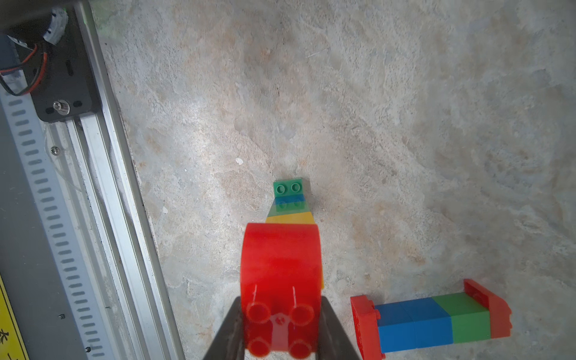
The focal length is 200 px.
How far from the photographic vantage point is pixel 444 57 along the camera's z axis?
21.0 cm

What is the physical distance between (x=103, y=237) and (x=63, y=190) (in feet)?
0.235

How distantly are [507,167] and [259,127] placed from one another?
0.907ft

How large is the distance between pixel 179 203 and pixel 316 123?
0.187m

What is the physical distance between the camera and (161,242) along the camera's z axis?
0.259 m

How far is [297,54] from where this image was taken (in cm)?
21.8

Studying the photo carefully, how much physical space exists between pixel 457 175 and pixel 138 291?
1.357ft

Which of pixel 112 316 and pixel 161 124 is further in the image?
pixel 112 316

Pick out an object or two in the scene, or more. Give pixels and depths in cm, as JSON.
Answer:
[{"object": "red brick", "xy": [280, 265], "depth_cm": 7.8}]

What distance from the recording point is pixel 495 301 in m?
0.214

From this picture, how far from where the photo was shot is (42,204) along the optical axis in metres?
0.257

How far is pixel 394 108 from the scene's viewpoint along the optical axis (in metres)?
0.220

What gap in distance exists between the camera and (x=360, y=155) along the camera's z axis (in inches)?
9.01

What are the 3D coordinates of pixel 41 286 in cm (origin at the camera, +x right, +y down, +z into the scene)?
(-32.4, 12.4, 27.3)

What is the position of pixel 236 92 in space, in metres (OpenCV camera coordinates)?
(-0.050, -0.100, 0.227)

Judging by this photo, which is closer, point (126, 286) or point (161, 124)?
point (161, 124)

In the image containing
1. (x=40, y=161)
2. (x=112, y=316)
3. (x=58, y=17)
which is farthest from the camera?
(x=112, y=316)

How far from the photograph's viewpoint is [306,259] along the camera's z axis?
78mm
